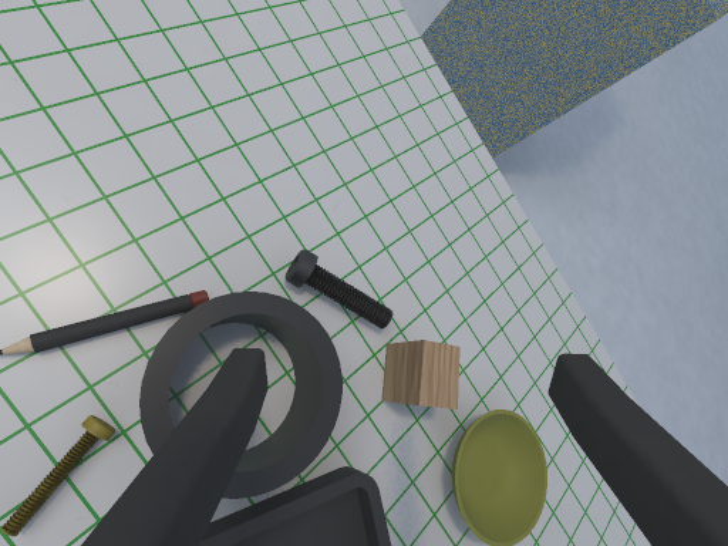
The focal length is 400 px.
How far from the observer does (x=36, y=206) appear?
216 millimetres

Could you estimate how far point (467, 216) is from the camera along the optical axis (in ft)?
1.20

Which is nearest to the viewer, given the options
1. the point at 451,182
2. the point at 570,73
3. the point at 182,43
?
the point at 182,43

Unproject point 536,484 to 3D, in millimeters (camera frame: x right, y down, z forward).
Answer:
(133, 163, 311)

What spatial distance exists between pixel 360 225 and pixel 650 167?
6.902ft

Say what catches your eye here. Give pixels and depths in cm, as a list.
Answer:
- bowl (499, 478): 31.6 cm
- bolt (336, 289): 26.9 cm
- pen (105, 324): 21.2 cm
- block (421, 374): 25.3 cm

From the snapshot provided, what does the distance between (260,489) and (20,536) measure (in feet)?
0.36

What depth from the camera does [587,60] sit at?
0.90 meters

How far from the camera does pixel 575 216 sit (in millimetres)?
1514

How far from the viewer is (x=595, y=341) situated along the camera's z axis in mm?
413

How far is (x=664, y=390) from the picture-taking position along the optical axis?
1.55 meters

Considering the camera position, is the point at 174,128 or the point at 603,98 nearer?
the point at 174,128

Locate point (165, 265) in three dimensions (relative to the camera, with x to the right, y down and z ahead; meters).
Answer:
(-0.118, -0.005, 0.240)

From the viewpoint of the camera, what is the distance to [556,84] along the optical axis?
96.6 cm

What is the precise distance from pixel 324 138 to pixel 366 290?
12.2cm

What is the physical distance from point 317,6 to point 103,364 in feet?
1.03

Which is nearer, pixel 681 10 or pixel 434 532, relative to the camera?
pixel 434 532

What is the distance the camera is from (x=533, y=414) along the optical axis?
35.3cm
